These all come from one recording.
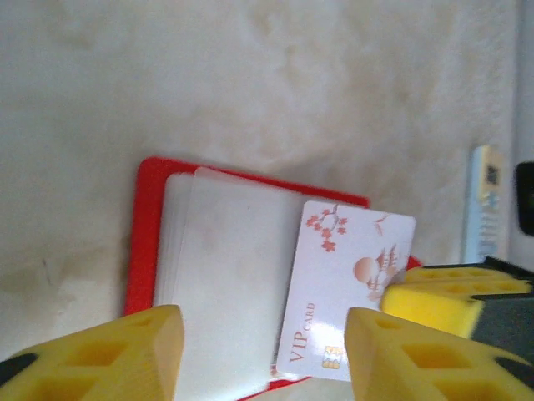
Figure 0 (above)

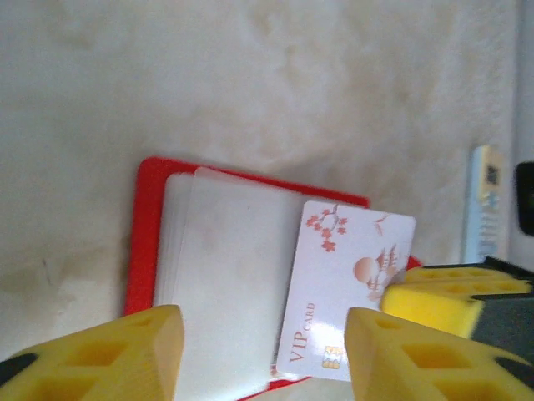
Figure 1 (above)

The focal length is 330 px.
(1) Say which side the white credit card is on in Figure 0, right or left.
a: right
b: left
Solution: a
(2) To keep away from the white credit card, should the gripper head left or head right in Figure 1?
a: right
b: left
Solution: b
